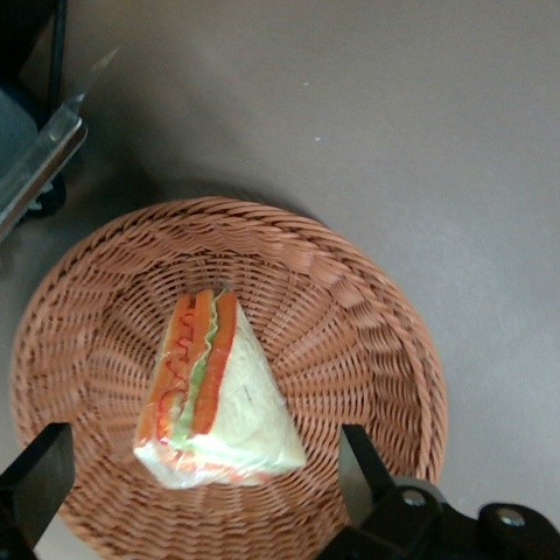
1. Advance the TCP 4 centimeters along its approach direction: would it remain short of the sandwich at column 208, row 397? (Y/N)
Y
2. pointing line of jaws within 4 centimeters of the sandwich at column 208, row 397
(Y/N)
Y
